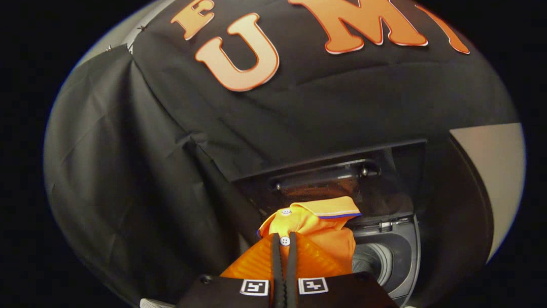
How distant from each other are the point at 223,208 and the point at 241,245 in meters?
0.279

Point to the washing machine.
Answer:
[402,263]

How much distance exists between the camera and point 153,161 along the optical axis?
56.2 centimetres

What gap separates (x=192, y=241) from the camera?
1.847ft

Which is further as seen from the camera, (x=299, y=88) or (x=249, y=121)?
(x=249, y=121)

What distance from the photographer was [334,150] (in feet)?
2.041

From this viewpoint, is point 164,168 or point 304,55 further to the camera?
point 164,168

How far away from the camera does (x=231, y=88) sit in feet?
1.883

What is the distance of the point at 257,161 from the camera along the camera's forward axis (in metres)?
0.815

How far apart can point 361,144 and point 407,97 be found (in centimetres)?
28.2

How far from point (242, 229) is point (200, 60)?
1.003 meters

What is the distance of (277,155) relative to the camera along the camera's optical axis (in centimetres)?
75.2

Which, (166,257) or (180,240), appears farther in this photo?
(180,240)

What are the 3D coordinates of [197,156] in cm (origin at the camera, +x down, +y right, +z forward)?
(0.6, -35.7, 70.6)

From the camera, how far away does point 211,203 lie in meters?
0.712

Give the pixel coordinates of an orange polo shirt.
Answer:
[318,228]

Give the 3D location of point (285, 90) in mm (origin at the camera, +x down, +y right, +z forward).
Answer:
(-251, 39, 518)

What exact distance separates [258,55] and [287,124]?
0.320 meters

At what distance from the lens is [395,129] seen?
459mm
